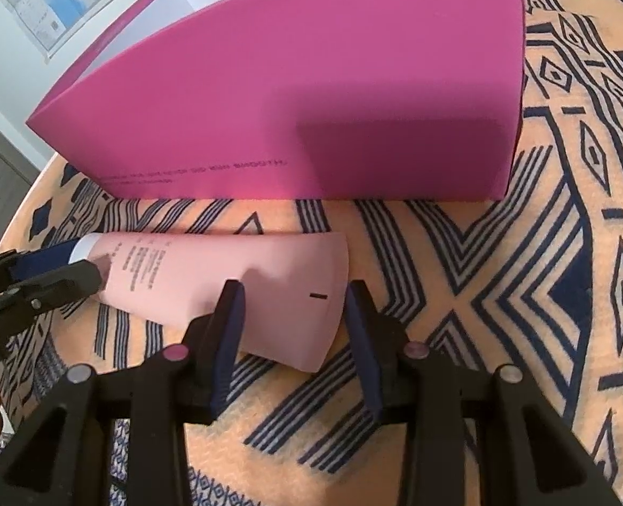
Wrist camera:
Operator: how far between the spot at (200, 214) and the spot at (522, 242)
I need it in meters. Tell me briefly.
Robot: The spot at (522, 242) lies at a distance from the spot at (200, 214) of about 0.169 meters.
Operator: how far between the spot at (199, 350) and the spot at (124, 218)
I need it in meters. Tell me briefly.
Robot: The spot at (124, 218) lies at a distance from the spot at (199, 350) of about 0.187 meters.
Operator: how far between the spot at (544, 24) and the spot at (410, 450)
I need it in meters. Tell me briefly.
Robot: The spot at (410, 450) lies at a distance from the spot at (544, 24) of about 0.271 meters.
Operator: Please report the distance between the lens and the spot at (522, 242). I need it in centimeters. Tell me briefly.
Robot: Relative to the camera, the spot at (522, 242) sits at a depth of 10.9 centimeters.
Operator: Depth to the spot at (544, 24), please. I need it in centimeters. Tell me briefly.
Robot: The spot at (544, 24) is at a depth of 15.1 centimeters.
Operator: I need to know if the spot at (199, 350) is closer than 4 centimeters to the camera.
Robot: no
